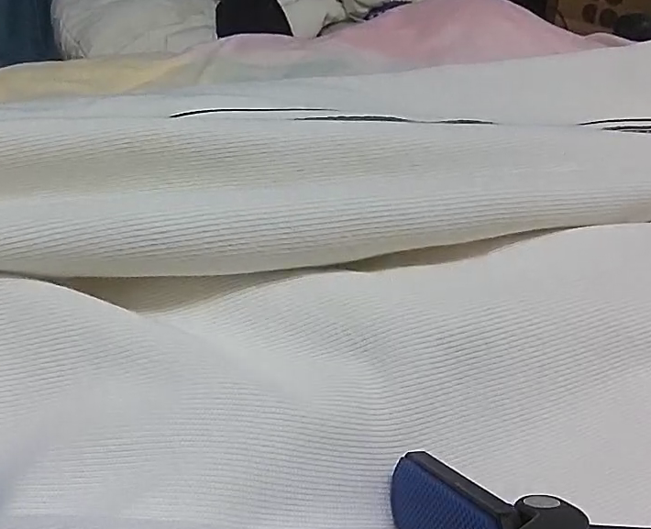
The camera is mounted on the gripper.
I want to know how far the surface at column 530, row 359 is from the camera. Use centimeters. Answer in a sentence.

The distance between the lens and the surface at column 530, row 359 is 18.5 centimeters.

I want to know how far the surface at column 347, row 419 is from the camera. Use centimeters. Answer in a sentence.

The distance between the lens and the surface at column 347, row 419 is 17.0 centimeters.

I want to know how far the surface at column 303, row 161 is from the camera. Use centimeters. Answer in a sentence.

The distance between the lens and the surface at column 303, row 161 is 23.2 centimeters.

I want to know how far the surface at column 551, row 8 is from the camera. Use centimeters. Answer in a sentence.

The distance between the lens and the surface at column 551, row 8 is 174.0 centimeters.

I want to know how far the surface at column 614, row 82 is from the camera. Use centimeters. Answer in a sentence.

The distance between the lens and the surface at column 614, row 82 is 44.3 centimeters.

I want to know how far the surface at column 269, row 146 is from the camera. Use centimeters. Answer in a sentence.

The distance between the lens and the surface at column 269, row 146 is 23.0 centimeters.

